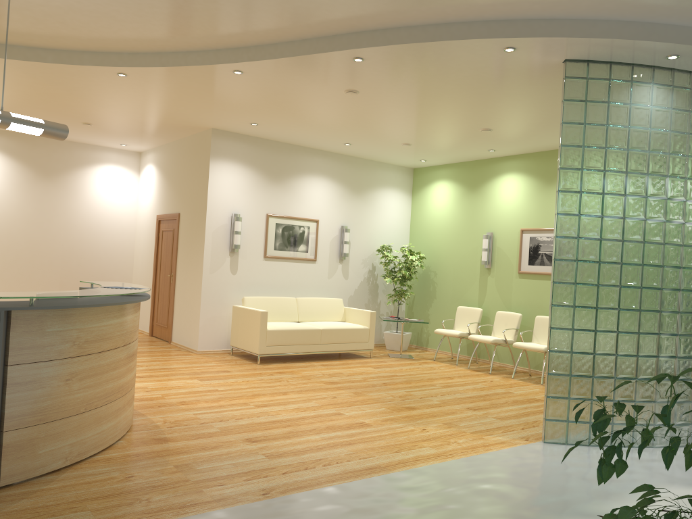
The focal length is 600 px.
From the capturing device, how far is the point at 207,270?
8.89 metres

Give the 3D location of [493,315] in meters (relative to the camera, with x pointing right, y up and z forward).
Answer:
(2.38, -0.91, 9.65)

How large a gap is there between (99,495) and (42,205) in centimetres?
824

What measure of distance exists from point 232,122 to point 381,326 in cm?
463

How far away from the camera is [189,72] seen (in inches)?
247

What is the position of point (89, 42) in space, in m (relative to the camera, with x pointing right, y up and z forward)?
(-2.56, 2.16, 5.99)

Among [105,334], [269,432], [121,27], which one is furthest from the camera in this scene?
[121,27]

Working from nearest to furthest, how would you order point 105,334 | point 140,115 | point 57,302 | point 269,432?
1. point 57,302
2. point 105,334
3. point 269,432
4. point 140,115

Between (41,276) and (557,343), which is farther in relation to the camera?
(41,276)

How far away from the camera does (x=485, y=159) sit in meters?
9.96

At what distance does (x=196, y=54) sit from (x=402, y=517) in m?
4.76

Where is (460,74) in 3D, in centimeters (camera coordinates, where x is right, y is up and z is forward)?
(111, 179, 581)

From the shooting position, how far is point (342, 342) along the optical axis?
9.12 m

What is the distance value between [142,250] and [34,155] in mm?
2408

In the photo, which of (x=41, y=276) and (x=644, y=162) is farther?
(x=41, y=276)

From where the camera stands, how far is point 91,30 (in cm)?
565

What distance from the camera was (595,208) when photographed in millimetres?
5229

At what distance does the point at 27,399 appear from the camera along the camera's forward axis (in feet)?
11.9

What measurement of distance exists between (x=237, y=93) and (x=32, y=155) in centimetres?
533

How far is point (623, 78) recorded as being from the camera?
5.24 m

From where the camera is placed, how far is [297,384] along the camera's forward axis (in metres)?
7.06

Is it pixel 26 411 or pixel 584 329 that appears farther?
pixel 584 329

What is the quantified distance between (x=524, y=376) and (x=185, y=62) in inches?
243
